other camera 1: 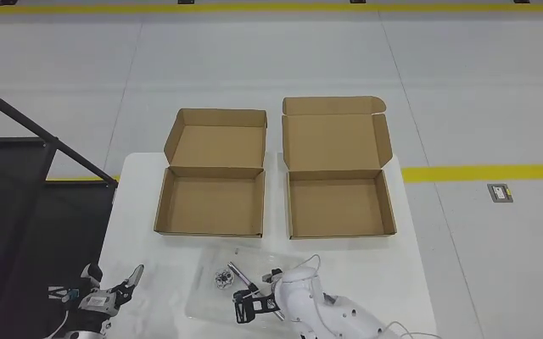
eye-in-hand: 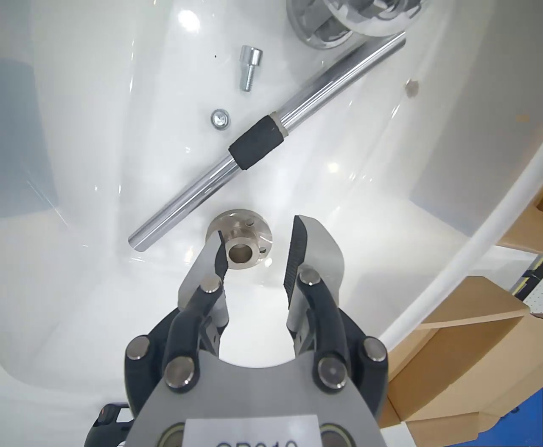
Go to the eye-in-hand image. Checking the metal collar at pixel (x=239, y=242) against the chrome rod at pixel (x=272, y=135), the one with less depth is the chrome rod.
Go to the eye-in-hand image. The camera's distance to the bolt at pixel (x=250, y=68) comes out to 13 cm.
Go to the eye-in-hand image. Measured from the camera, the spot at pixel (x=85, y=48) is 11 cm away.
